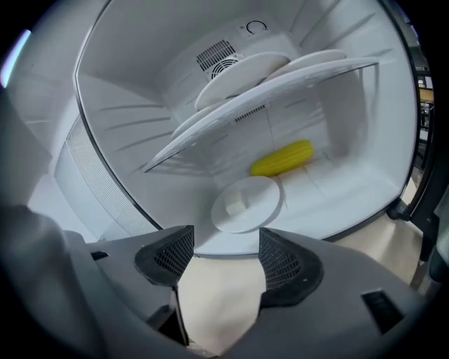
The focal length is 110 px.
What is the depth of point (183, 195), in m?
0.204
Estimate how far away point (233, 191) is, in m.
0.268
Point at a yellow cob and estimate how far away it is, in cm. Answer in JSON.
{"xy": [282, 158], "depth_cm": 22.3}
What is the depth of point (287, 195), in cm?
17.6
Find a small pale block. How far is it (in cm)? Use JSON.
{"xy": [236, 205], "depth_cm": 19.3}
